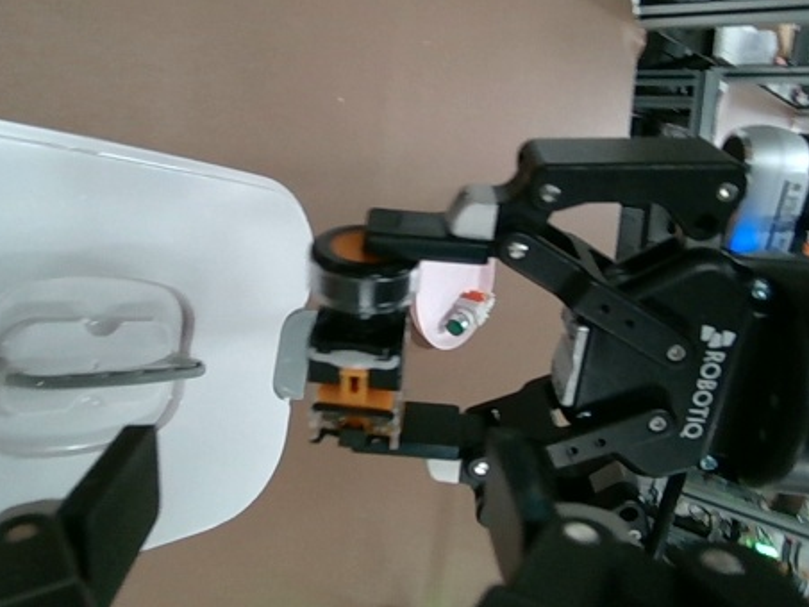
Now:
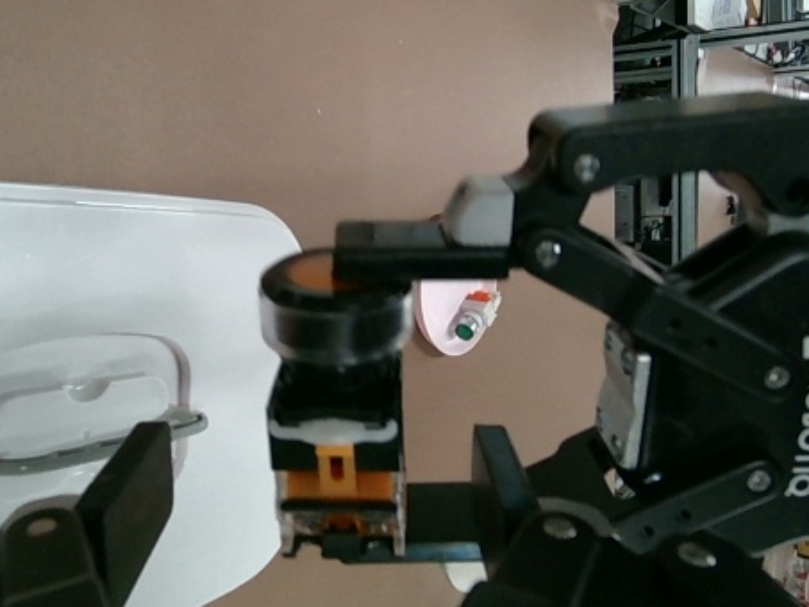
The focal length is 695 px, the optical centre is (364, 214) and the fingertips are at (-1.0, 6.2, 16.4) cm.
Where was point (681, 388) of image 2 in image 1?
[609, 353]
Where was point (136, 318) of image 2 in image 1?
[152, 268]
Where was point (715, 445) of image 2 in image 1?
[632, 396]
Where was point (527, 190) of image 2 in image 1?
[508, 202]
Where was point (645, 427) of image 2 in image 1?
[581, 378]
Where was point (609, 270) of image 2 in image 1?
[561, 265]
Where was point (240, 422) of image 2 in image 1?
[234, 371]
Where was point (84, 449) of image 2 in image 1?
[94, 375]
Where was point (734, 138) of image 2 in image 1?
[660, 181]
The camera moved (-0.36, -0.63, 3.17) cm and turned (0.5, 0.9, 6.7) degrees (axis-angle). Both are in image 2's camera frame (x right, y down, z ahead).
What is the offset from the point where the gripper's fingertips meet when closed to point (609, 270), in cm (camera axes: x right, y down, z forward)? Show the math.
In image 1: (561, 265)
Lens distortion: small
With the camera's turn undone = (561, 265) rotated by (-0.5, -0.9, -6.7) degrees = (554, 248)
Parallax in x = 554 − 609 = -55 px
Pixels from centre = 554 − 364 = 190 px
Depth = (focal length × move right − pixels from centre × move ahead) ÷ parallax = (695 × (-0.36) − 190 × 3.17) ÷ (-55) = (-250.2 − 602.3) ÷ (-55) = -852.5 ÷ (-55) = 15.5 cm
Right of the camera = (x − centre x) × depth ÷ focal length = (609 − 364) × 15.5 ÷ 695 = 5.5 cm
Down from the camera = (y − centre y) × depth ÷ focal length = (270 − 214) × 15.5 ÷ 695 = 1.2 cm
From the fingertips = (right, down, depth) − fingertips = (5.5, 1.2, 15.5) − (-1.0, 6.2, 16.4) = (6.5, -5.0, -0.9) cm
Between the fingers? no
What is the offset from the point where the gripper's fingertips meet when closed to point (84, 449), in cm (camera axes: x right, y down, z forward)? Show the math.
In image 1: (94, 375)
Lens distortion: small
With the camera's turn undone = (94, 375) rotated by (-0.5, -0.9, -6.7) degrees = (102, 414)
Parallax in y = 414 − 449 = -35 px
Pixels from centre = 414 − 214 = 200 px
Depth = (focal length × move down − pixels from centre × move ahead) ÷ parallax = (695 × (-0.63) − 200 × 3.17) ÷ (-35) = (-437.85 − 634) ÷ (-35) = -1071.85 ÷ (-35) = 30.6 cm
Right of the camera = (x − centre x) × depth ÷ focal length = (84 − 364) × 30.6 ÷ 695 = -12.3 cm
Down from the camera = (y − centre y) × depth ÷ focal length = (449 − 214) × 30.6 ÷ 695 = 10.3 cm
From the fingertips = (right, down, depth) − fingertips = (-12.3, 10.3, 30.6) − (-1.0, 6.2, 16.4) = (-11.3, 4.1, 14.2) cm
Between the fingers? no
